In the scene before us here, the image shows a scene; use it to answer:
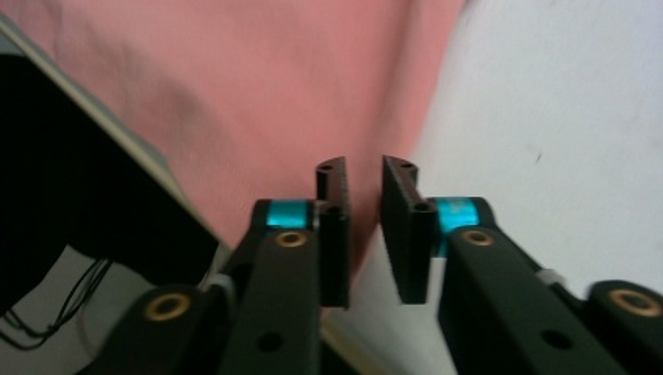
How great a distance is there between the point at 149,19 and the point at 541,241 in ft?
0.699

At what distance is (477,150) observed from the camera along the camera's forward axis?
139 mm

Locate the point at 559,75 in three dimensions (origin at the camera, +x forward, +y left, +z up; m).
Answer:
(0.166, -0.112, 0.055)

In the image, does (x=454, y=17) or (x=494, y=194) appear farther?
(x=454, y=17)

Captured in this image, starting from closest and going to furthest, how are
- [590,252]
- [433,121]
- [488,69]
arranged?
[590,252] < [433,121] < [488,69]

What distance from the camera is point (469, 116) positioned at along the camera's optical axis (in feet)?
0.492

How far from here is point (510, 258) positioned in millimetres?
62

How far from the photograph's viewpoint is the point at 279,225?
7.9 cm

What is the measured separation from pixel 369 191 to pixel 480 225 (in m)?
0.047

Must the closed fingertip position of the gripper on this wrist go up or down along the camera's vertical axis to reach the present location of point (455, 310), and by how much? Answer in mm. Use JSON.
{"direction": "down", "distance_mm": 17}

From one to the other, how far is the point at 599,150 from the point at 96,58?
0.754 feet

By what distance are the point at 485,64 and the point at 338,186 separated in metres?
0.126

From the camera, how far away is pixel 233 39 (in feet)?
0.551

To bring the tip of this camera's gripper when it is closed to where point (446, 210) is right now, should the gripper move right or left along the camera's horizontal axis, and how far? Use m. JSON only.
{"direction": "right", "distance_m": 0.018}

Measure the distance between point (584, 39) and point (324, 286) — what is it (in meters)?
0.200

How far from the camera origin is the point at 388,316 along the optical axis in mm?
108

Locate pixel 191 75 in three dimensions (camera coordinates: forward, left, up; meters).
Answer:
(0.150, 0.062, 0.049)

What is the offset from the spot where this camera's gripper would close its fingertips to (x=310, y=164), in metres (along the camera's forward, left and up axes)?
(0.012, 0.016, 0.015)

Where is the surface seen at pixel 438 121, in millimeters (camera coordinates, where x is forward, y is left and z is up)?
(148, -47, 29)

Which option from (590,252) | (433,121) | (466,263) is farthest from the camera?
(433,121)

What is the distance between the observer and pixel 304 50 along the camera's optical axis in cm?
15.9

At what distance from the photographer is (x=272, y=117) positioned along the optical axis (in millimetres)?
138

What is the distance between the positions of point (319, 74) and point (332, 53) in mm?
13

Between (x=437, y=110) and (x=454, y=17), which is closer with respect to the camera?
(x=437, y=110)

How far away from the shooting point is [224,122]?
134 millimetres

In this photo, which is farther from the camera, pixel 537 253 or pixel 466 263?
pixel 537 253

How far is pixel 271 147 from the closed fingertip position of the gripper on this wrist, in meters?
0.041
